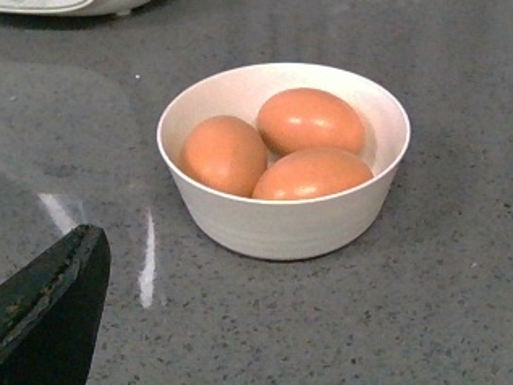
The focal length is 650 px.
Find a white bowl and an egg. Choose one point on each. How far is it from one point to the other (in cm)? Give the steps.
White bowl: pixel (316, 227), depth: about 26.9 cm
Egg: pixel (313, 172), depth: about 27.5 cm
Gap across the image: about 2.2 cm
Depth gap = 27.5 - 26.9 = 0.6 cm
Straight-line distance = sqrt(gap across the image^2 + depth gap^2) = sqrt(2.2^2 + 0.6^2) = 2.3 cm
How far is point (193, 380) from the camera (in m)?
0.24
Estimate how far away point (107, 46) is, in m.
0.48
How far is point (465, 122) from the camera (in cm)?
39.0
